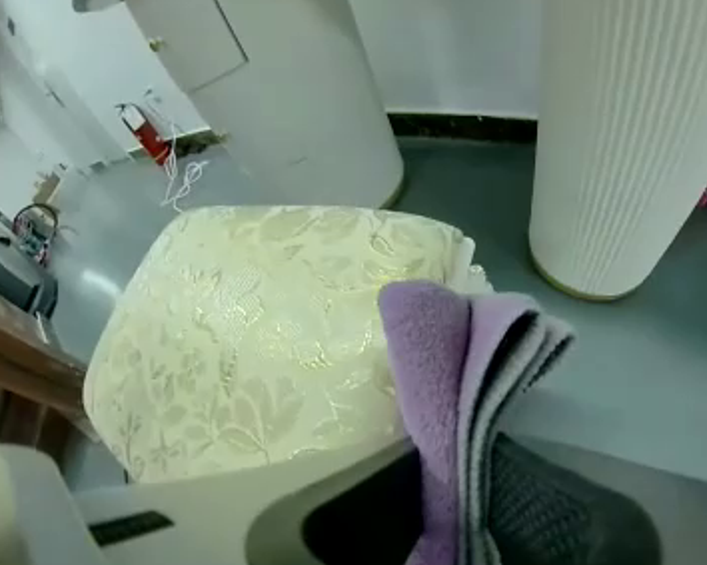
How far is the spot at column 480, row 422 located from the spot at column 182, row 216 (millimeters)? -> Roughly 354 mm in a straight line.
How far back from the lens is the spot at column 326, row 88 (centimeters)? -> I'd say 55.0 cm.
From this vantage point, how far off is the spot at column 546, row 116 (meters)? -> Roughly 0.326 m from the viewpoint.
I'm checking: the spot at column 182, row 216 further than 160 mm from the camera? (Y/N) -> Y
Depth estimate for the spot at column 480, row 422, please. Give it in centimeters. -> Approximately 8.6 cm.
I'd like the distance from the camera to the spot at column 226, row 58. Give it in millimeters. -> Looks like 459 mm.
